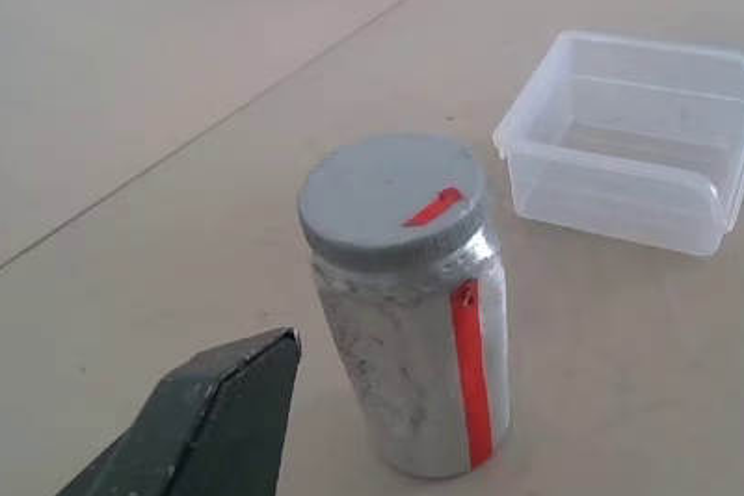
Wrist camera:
Where in 3D space is the jar, relative to the camera? Use the camera axes x right, y down, z forward and give the answer in m.
-0.017, -0.010, 0.180

Can you work out the 3D position of the grey ribbed lid relative to the camera? Please use x right, y down, z forward and give the numbers in m.
-0.028, -0.028, 0.184

